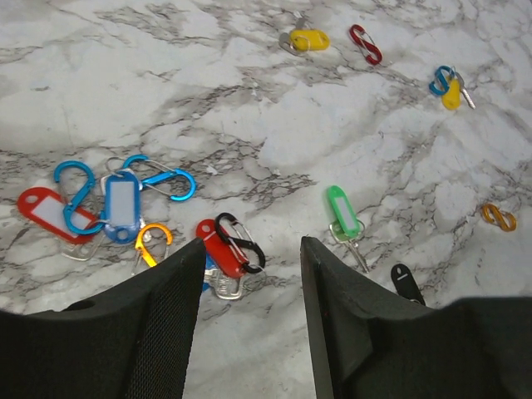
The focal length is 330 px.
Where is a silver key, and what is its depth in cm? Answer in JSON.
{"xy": [459, 76], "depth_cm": 41.8}
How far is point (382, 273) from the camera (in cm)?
28.6
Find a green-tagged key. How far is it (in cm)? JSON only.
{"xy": [346, 215], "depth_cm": 27.9}
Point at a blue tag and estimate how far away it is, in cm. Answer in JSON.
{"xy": [122, 187], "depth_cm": 21.8}
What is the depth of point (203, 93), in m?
0.269
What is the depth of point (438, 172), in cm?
35.1
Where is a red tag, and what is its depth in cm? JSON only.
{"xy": [228, 259], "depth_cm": 22.9}
